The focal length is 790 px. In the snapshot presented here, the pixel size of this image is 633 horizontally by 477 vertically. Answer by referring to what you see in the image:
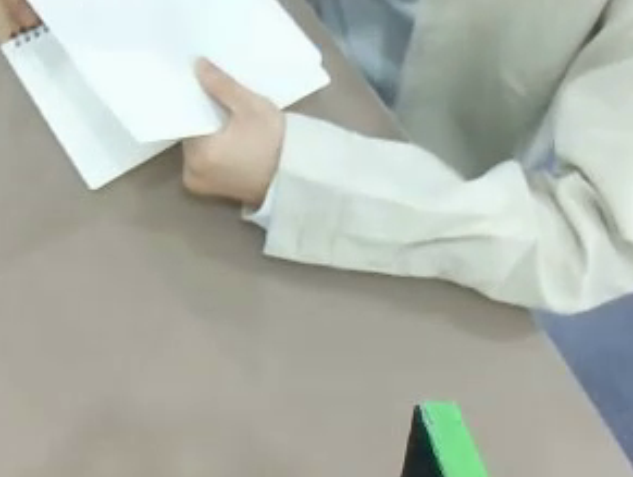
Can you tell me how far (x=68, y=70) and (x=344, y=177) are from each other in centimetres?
23.1

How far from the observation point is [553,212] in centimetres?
53.0

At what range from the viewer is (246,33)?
604 mm

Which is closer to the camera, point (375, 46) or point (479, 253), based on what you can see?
point (479, 253)

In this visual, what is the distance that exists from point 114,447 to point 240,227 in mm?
175

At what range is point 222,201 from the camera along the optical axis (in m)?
0.558

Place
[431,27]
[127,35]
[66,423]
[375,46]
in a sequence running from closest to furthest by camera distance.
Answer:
[66,423], [127,35], [431,27], [375,46]

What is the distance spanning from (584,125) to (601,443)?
233 mm

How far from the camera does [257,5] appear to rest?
615 millimetres

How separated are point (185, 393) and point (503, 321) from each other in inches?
9.25

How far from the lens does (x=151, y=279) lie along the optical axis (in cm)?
53.0

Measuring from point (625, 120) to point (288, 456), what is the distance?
0.320m

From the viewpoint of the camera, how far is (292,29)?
61.5cm

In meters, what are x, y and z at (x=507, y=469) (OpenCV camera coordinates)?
(0.137, 0.162, 0.535)

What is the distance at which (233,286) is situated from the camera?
0.540 meters

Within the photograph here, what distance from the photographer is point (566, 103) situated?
21.48 inches

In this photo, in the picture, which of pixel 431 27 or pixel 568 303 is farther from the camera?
pixel 431 27

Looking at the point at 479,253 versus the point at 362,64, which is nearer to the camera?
the point at 479,253

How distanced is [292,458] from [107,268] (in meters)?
0.178

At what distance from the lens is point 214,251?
1.787 feet

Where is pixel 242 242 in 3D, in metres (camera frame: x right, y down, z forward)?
(-0.051, 0.003, 0.551)

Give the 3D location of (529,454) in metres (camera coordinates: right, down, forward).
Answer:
(0.155, 0.154, 0.542)

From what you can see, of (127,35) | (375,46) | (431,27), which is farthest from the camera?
(375,46)
